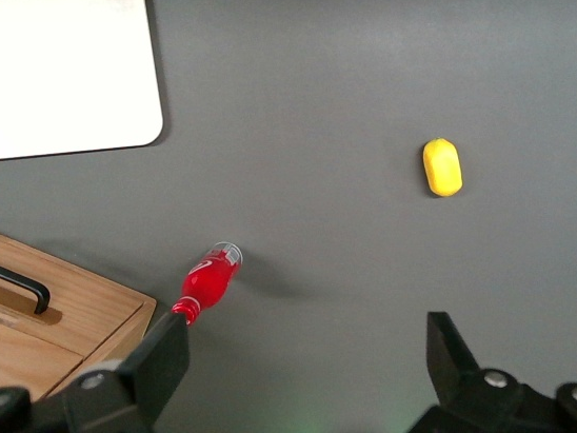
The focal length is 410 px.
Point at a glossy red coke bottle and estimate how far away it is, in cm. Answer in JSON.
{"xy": [204, 286], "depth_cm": 49.4}
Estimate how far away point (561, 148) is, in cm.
60.5
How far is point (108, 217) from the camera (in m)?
0.605
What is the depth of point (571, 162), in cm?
60.8
